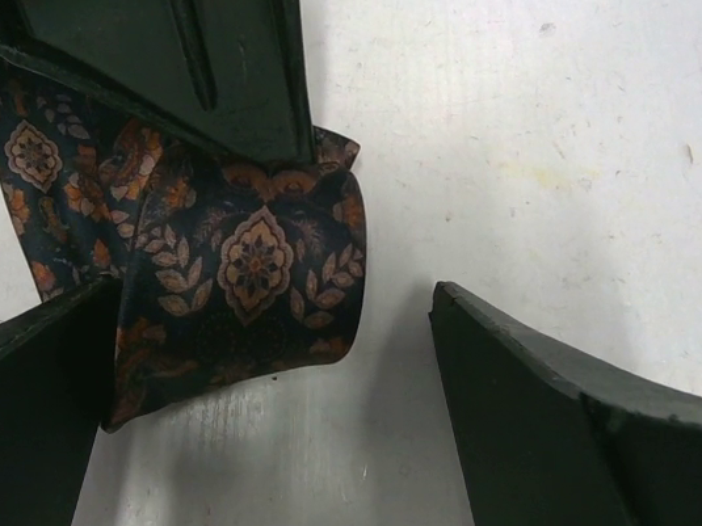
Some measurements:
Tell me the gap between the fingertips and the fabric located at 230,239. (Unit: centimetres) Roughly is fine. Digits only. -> 3
